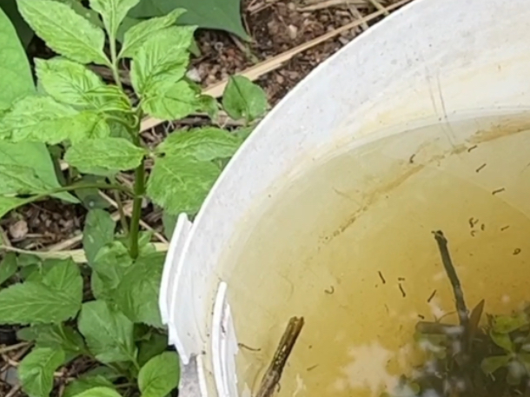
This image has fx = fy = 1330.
Of the two, the green plant at x=529, y=321 and the spot at x=270, y=48, which is closest to the camera?
=> The green plant at x=529, y=321.
Where along the depth axis is the submerged stick at x=453, y=279, counting from the camera?
=> Roughly 27.1 in.
Quick check: how far is the green plant at x=529, y=321 from the submerged stick at x=453, y=279?
=> Roughly 1.8 in.
Depth reading at the plant stem at x=136, y=210?
=> Roughly 25.2 in.
please estimate depth for the spot at x=516, y=149
=> Roughly 27.9 in.
What distance is the spot at x=266, y=371 from the camera at?
=> Roughly 24.2 in.
